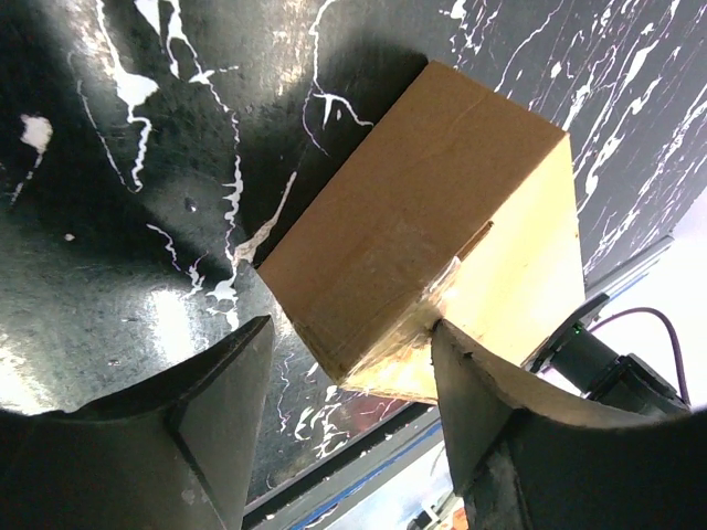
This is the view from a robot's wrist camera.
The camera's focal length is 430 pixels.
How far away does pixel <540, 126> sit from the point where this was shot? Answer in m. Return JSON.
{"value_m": 0.112}
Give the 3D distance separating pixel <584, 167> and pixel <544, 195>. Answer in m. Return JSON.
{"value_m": 0.177}
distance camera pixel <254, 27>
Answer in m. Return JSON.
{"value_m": 0.098}
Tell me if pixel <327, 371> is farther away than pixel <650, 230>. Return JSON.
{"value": false}
